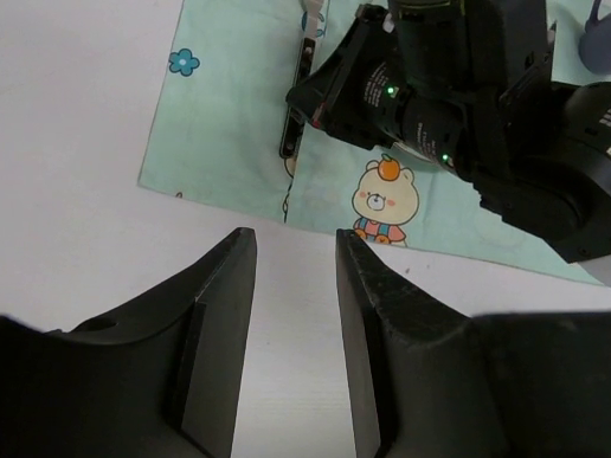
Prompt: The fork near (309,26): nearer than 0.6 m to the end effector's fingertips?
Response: Yes.

